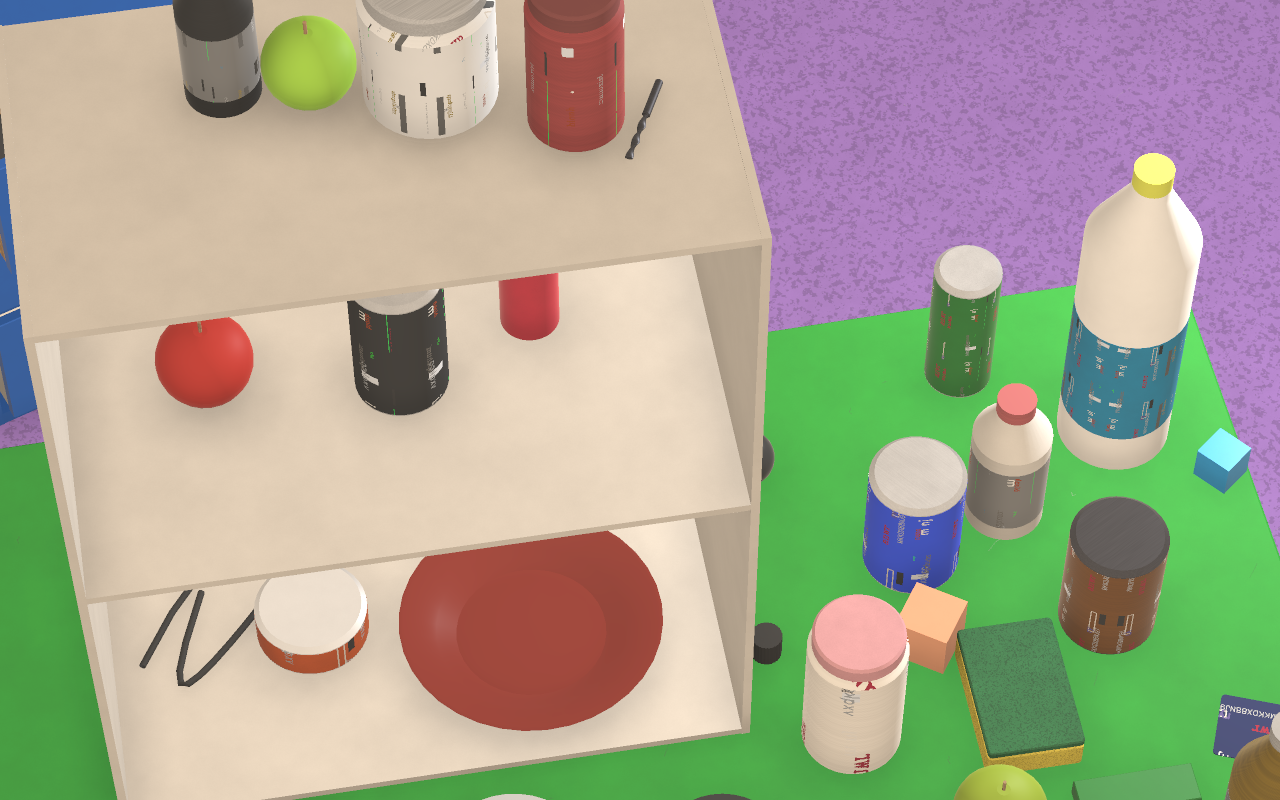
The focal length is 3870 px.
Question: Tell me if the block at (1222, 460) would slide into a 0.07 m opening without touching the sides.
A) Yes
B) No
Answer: A)

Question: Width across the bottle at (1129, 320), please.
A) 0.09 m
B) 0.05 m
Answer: A)

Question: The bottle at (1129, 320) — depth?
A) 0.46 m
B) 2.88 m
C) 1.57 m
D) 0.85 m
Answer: B)

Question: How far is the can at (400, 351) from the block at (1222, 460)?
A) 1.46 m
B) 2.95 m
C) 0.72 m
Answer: C)

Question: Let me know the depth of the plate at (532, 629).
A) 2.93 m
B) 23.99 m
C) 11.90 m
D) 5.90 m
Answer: A)

